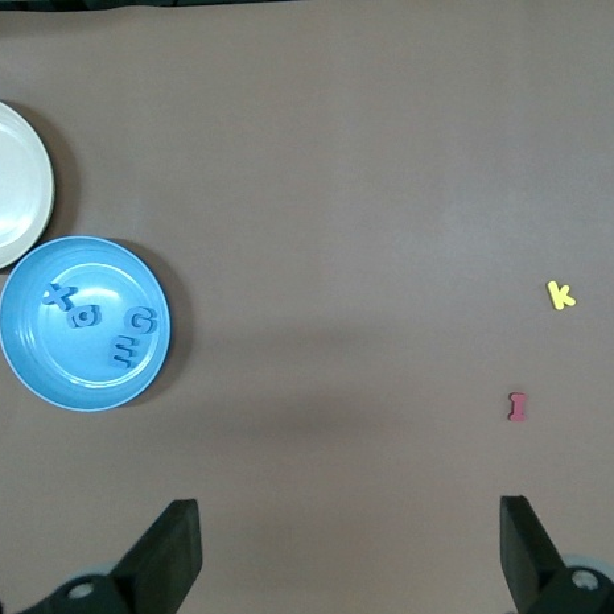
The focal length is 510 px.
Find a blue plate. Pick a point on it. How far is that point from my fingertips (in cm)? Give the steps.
Where the fingertips would meet: at (350, 505), depth ~ 16.4 cm
Blue plate: at (83, 316), depth ~ 58.7 cm
Ahead = object depth - fingertip depth = 58.7 - 16.4 = 42.3 cm
Right of the fingertips ~ -33.7 cm
Down from the fingertips ~ -6.4 cm
Total distance = sqrt(ahead**2 + right**2 + down**2) = sqrt(42.3**2 + (-33.7)**2 + (-6.4)**2) = 54.5 cm
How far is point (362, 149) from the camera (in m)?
0.57
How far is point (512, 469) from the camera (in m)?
0.59
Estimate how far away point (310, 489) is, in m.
0.60
